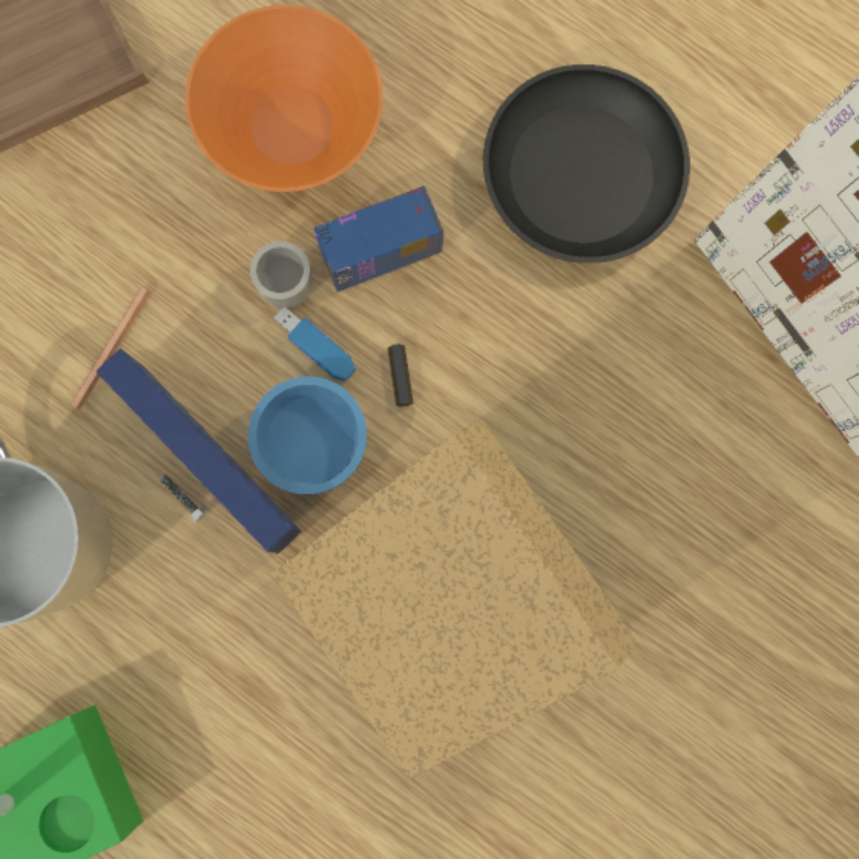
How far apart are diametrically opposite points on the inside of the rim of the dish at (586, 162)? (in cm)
10.2 cm
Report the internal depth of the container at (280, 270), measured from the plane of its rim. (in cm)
1.7 cm
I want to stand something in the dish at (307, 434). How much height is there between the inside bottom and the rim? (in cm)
1.8 cm
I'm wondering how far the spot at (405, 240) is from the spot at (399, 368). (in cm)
6.5 cm
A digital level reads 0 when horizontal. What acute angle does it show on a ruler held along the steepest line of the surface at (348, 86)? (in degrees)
51°
